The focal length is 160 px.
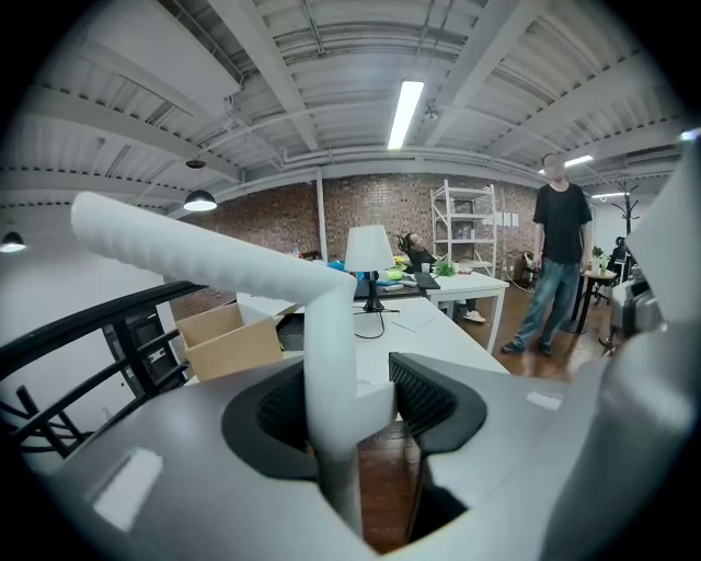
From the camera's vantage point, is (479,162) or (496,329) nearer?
(496,329)

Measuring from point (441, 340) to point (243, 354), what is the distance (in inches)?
21.72

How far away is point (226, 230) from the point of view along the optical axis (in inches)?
129.37

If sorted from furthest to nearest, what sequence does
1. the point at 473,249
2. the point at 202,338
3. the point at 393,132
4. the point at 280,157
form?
the point at 473,249 > the point at 280,157 > the point at 393,132 > the point at 202,338

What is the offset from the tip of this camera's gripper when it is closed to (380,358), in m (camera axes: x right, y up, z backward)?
(0.073, -0.174, -0.307)

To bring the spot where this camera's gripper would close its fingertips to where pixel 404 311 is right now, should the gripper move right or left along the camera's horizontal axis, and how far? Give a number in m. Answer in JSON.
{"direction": "right", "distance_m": 0.225}

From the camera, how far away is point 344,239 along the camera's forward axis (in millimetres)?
3176

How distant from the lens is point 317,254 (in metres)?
3.22

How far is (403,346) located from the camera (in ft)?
1.49

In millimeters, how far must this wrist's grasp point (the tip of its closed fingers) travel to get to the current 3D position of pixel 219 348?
355

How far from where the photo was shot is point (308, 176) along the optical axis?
2.94m

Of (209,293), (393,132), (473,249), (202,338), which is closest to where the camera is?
(202,338)

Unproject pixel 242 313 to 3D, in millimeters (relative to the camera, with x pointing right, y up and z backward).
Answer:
(-395, -142, -534)

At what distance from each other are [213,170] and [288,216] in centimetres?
173.3

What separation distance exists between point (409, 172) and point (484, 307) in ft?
9.26

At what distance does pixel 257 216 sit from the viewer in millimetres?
3198

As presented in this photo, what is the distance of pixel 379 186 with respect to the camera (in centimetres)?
294.1

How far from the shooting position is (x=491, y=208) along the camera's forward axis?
2.79 meters

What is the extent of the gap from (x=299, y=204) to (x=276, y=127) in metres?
1.47

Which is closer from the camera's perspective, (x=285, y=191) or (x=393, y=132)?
(x=393, y=132)

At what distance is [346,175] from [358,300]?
288.3cm

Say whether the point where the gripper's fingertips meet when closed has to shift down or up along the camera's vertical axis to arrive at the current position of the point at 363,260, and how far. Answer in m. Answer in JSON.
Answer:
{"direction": "up", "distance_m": 0.111}

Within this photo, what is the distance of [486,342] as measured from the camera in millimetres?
1008

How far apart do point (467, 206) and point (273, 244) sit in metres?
4.16

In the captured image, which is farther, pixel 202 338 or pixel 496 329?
pixel 496 329

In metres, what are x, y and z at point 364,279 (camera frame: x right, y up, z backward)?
(0.112, -0.039, -1.374)

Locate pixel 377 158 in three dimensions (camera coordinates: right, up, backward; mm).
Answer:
(516, 2277, -2809)
